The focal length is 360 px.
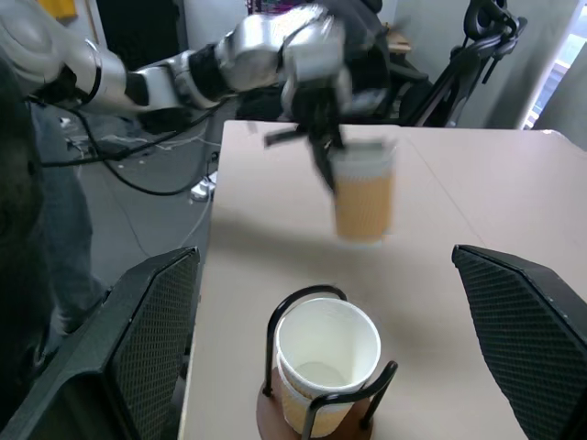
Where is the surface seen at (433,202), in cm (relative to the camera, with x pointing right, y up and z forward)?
(22.2, 2.8, 55.9)

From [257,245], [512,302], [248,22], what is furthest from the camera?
[257,245]

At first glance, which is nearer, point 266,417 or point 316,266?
point 266,417

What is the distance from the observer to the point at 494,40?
93.2 cm

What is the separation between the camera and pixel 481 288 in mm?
91

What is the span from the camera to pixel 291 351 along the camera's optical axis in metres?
0.28

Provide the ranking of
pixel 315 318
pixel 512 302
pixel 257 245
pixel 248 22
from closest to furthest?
pixel 512 302, pixel 315 318, pixel 248 22, pixel 257 245

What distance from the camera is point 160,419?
0.237 ft

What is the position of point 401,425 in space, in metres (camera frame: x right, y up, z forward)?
(0.096, -0.176, 0.308)

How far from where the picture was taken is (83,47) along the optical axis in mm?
343

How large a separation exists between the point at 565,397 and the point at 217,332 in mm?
341

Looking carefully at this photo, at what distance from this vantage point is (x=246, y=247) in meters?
0.47

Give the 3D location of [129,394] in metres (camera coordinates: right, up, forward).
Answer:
(-0.027, -0.030, 0.061)

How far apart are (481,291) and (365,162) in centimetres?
25.6

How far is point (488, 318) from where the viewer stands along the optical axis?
87mm

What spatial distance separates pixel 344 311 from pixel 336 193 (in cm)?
13.3

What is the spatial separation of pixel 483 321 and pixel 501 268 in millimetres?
16

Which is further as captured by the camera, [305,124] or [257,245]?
[257,245]

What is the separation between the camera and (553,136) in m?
0.80

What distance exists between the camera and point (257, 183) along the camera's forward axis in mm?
575

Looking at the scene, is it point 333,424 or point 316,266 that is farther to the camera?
point 316,266

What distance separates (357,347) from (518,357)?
0.671ft

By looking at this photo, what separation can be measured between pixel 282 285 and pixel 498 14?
963 millimetres
